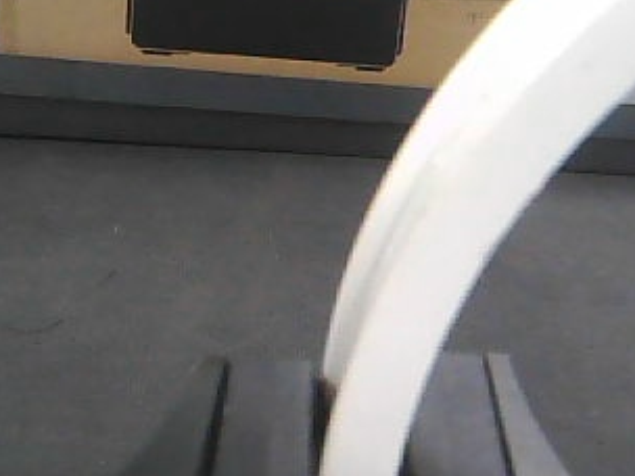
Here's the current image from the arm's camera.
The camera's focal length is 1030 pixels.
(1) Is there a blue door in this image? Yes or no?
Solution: No
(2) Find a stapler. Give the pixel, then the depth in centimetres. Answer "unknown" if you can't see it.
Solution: unknown
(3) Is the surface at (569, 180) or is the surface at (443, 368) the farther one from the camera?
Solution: surface at (569, 180)
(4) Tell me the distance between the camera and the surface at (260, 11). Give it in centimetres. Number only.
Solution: 88.3
